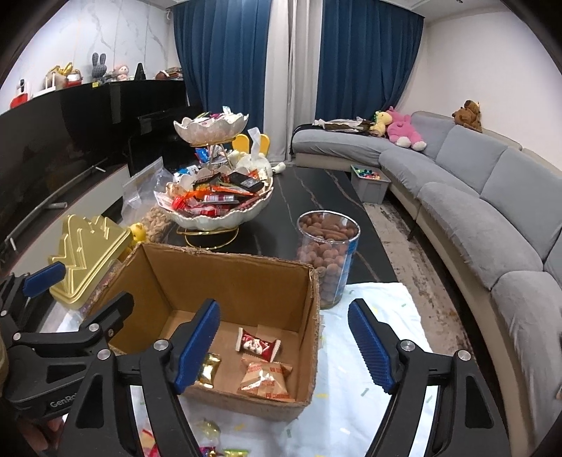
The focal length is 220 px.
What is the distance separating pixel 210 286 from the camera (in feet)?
0.90

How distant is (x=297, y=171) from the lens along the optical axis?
36.26 inches

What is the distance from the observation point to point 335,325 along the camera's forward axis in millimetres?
330

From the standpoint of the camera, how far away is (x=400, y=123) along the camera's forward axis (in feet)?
5.80

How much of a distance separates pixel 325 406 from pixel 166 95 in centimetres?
268.7

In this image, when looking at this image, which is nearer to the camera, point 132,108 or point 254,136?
point 254,136

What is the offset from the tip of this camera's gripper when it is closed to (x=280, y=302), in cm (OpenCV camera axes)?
(-0.6, 4.1, 14.2)

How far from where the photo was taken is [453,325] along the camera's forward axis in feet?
2.33

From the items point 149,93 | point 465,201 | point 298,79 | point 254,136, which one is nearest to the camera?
point 254,136

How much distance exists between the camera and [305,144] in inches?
66.13

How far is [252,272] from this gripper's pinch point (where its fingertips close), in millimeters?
121

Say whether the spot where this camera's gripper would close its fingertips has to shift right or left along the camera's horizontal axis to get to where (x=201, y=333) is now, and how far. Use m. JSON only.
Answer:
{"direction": "left", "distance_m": 0.039}

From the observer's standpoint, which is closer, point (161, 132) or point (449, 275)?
point (449, 275)

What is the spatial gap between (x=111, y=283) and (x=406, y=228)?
154.9cm

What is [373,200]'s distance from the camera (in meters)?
1.57

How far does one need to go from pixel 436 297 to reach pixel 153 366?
1.14 m

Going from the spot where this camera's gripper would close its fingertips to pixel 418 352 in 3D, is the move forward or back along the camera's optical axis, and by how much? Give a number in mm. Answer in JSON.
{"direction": "back", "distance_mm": 63}

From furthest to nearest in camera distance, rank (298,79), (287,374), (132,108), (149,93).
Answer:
(298,79), (149,93), (132,108), (287,374)

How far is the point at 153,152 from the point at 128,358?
2.00 m

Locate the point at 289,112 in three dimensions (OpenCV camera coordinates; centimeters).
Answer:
(5.9, -144.1, 210.3)

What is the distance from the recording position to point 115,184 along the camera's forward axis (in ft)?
3.81

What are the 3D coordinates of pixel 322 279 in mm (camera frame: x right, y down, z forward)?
(57, 56, 321)

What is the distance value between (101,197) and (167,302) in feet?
4.31

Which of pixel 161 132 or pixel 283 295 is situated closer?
pixel 283 295

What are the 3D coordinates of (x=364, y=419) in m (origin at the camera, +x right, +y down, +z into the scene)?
(0.107, 0.236, 0.202)

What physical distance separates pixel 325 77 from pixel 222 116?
86.46 inches

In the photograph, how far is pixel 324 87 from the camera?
6.447 feet
